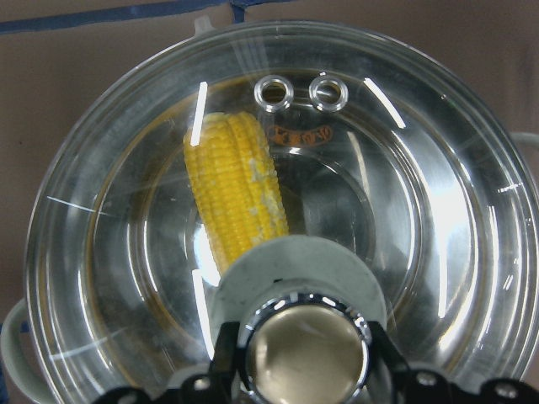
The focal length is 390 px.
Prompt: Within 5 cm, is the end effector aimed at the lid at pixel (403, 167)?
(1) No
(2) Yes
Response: 1

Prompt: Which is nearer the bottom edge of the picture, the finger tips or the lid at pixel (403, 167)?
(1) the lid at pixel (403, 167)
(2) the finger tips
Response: 2

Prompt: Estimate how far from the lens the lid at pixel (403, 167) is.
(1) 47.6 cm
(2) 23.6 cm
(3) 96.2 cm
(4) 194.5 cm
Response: 2

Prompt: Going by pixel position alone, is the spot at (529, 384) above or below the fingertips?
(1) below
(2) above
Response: 1

